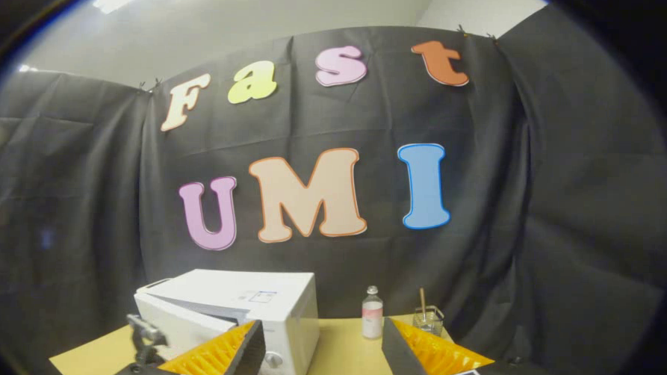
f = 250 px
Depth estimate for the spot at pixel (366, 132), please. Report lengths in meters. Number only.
0.752
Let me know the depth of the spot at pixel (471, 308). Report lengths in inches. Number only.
25.8
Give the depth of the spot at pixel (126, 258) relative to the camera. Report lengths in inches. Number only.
30.1
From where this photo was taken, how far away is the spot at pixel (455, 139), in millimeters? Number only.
708
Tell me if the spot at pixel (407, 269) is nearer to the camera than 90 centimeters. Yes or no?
Yes
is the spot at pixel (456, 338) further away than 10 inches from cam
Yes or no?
Yes
